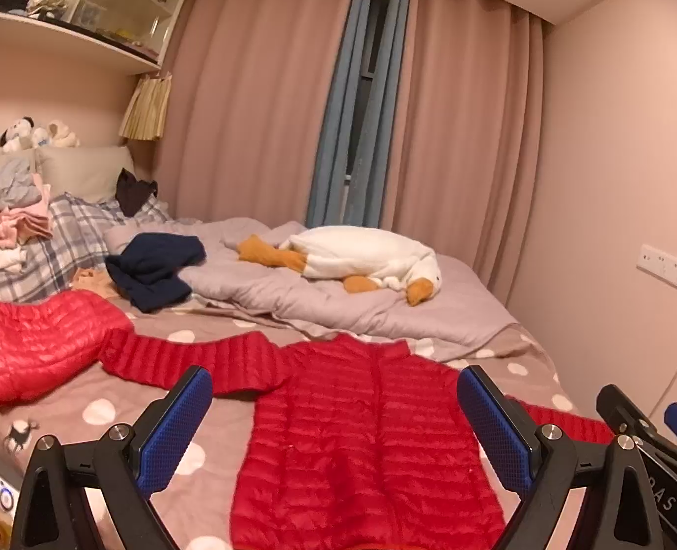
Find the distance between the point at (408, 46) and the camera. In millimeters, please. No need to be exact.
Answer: The camera is 1313 mm from the point at (408, 46).
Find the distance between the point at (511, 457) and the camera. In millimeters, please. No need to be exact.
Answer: The camera is 70 mm from the point at (511, 457).
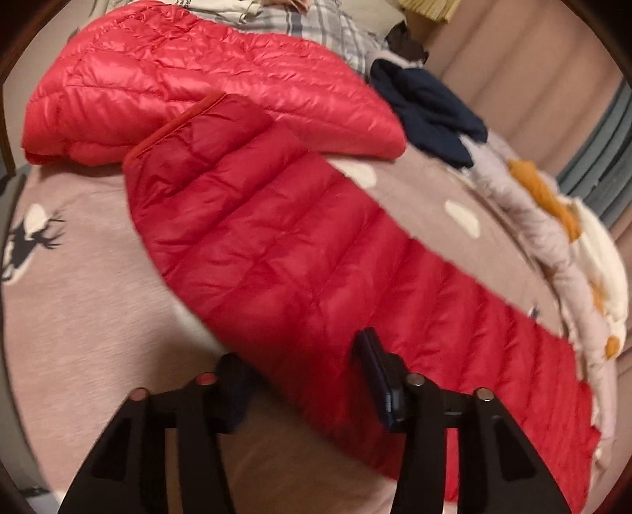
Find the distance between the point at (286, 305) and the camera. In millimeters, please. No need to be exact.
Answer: The camera is 106 mm from the point at (286, 305).
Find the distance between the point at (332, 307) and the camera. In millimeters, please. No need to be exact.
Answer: The camera is 114 mm from the point at (332, 307).
